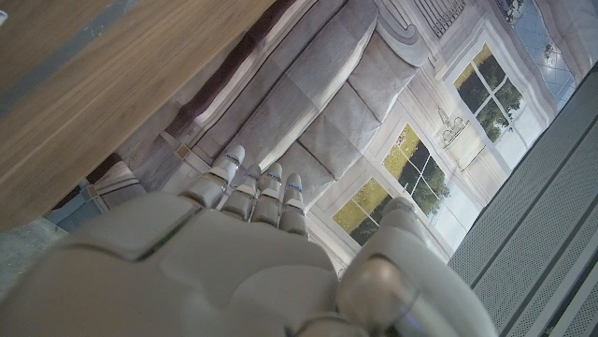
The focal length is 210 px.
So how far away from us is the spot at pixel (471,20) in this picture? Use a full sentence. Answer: The distance between the lens and the spot at pixel (471,20) is 0.631 m.
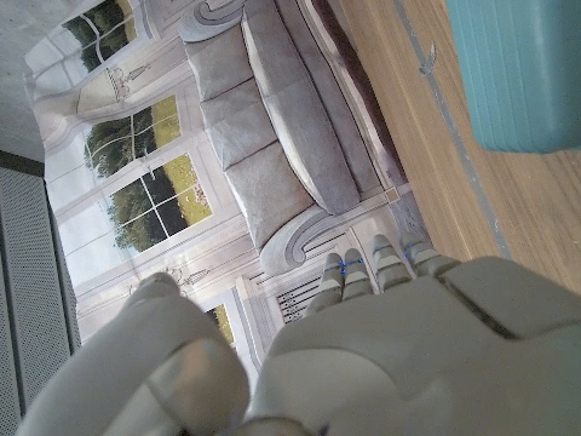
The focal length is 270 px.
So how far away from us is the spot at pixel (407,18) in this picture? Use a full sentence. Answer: The distance between the lens and the spot at pixel (407,18) is 0.325 m.
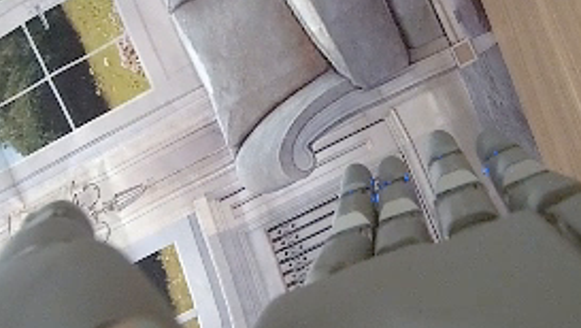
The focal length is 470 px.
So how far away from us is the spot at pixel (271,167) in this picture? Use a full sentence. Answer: The distance between the lens and the spot at pixel (271,167) is 0.627 m.
